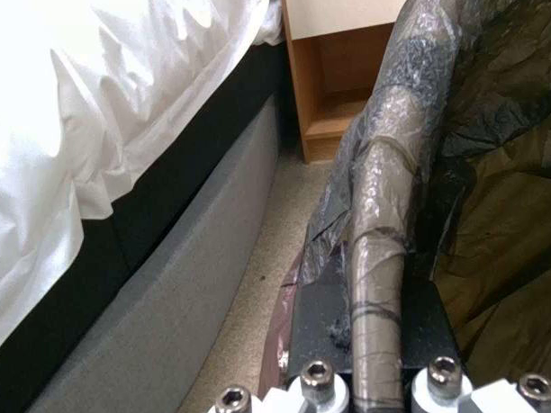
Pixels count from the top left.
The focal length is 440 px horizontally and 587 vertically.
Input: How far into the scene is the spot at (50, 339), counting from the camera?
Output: Around 505 millimeters
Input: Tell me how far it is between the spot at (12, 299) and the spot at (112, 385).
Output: Around 240 millimeters
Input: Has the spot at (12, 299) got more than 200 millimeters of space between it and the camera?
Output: Yes
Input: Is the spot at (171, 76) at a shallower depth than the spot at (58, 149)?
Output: No
